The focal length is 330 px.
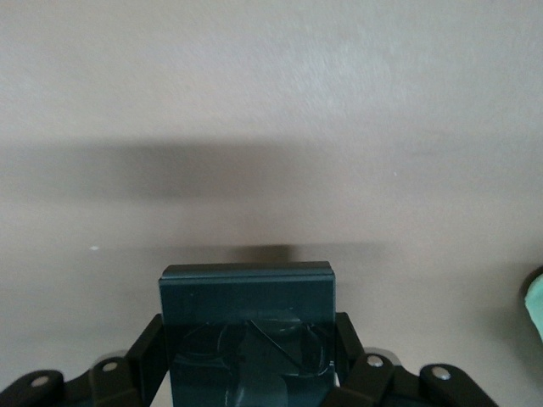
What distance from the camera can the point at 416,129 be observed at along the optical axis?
0.162 m

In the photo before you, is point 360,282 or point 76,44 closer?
point 76,44

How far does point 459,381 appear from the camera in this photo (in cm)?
9.6

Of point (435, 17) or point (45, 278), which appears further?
point (45, 278)

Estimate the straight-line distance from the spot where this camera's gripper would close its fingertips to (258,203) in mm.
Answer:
60

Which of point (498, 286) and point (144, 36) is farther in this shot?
point (498, 286)

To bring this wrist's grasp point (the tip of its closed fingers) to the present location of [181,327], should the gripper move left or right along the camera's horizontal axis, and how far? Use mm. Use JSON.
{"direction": "left", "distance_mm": 25}

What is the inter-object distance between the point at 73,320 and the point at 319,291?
0.143 m

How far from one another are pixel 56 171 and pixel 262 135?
4.06 inches

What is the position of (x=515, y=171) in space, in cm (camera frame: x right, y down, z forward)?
(12.6, -1.7, 16.9)

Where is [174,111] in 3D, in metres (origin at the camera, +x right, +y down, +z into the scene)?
(-0.047, -0.044, 0.156)

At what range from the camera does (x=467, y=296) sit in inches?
7.31

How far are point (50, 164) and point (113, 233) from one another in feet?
0.146

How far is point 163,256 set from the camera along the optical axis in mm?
173

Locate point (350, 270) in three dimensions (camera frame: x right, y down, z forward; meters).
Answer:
(0.042, 0.036, 0.179)

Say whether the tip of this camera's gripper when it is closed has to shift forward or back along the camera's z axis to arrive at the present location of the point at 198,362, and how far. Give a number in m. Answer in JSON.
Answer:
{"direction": "back", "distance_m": 0.033}

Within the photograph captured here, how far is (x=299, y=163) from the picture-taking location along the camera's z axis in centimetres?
16.4

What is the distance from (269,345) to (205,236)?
67 mm

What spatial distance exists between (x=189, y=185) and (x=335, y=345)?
10.0 cm

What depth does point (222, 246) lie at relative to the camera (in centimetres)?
17.3

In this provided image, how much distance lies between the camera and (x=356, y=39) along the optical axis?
0.494 ft

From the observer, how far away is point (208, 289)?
126 millimetres

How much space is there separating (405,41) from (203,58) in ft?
0.309

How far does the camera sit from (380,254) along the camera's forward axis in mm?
177

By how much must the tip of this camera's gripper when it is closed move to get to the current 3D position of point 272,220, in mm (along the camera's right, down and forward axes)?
(10, -52, 7)
